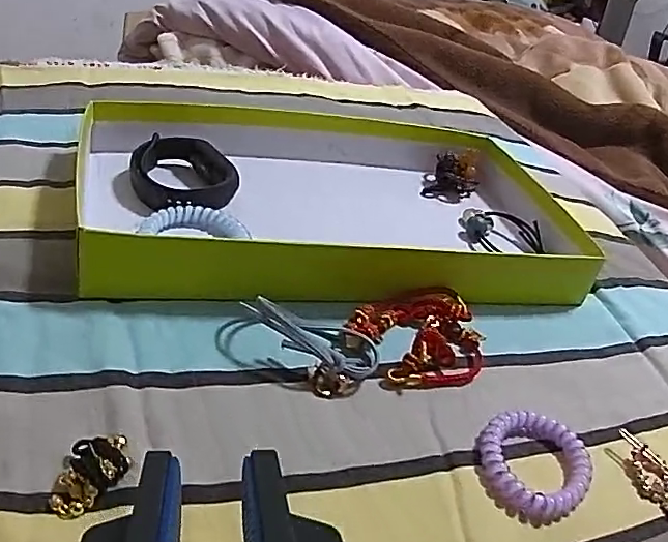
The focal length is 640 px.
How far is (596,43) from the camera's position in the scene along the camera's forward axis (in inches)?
38.47

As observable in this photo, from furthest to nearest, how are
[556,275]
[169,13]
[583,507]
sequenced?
[169,13] → [556,275] → [583,507]

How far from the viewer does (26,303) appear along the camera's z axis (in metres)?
0.245

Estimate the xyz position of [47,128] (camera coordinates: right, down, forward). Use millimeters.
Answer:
(-184, -96, 378)

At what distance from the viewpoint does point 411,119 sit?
0.532 m

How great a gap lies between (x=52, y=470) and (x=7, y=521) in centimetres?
2.5

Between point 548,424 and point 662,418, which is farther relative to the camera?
point 662,418

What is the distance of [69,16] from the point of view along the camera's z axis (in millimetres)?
1299

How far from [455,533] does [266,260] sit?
0.135 metres

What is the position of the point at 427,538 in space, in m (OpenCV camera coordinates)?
(0.035, 0.090, 0.204)

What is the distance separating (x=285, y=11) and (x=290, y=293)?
58.8 centimetres

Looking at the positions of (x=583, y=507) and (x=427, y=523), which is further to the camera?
(x=583, y=507)

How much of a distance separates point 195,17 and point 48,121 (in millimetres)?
445

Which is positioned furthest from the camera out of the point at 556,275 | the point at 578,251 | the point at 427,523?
the point at 578,251

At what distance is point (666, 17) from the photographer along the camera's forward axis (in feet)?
7.404

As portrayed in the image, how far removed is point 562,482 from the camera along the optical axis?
0.239 m

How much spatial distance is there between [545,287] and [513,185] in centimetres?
10.8

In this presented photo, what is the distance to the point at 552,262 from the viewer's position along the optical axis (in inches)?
12.83

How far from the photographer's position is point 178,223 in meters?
0.312

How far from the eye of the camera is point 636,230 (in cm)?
59.5

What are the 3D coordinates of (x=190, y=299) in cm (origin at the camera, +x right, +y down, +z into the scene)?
(-6.3, 1.2, 27.4)

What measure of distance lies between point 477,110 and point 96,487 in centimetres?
52.3
